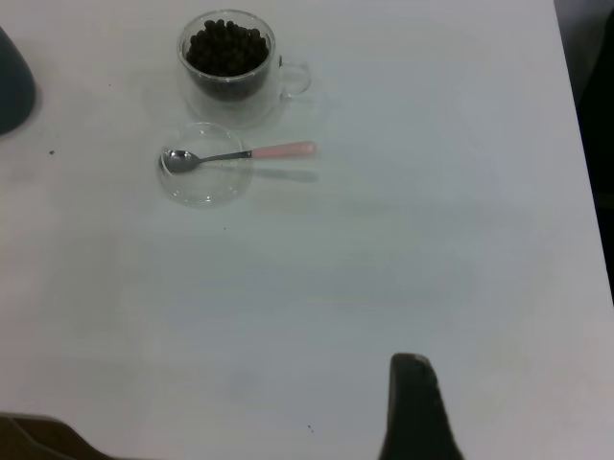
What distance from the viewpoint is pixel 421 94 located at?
0.607 meters

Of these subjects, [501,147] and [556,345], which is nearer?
[556,345]

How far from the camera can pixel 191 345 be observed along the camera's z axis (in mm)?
471

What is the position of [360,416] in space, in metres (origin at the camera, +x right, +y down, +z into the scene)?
(0.045, 0.139, 0.448)

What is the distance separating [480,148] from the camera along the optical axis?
1.887 feet

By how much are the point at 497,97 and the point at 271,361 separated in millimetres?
362

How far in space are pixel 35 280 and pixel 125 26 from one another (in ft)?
1.006

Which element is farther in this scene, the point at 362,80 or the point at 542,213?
the point at 362,80

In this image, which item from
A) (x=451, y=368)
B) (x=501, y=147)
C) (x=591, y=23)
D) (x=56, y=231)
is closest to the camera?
(x=451, y=368)

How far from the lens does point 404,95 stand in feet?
1.987

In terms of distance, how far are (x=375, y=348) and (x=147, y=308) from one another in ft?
0.627

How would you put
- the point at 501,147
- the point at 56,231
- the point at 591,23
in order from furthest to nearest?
1. the point at 591,23
2. the point at 501,147
3. the point at 56,231

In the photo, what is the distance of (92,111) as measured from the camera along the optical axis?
58.5 centimetres

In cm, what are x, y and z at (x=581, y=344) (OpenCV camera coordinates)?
(22.8, 9.0, 48.1)

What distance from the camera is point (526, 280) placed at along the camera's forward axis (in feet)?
1.665

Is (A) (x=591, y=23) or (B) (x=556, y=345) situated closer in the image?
(B) (x=556, y=345)

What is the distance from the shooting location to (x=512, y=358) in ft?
1.553

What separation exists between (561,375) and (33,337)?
1.386 feet

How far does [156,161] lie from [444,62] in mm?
321

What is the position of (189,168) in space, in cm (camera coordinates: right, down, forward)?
(-10.6, -6.3, 55.2)

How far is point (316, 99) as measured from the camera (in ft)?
1.971

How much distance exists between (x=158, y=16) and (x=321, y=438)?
48.1 cm

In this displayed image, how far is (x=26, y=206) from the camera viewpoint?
53.0 centimetres
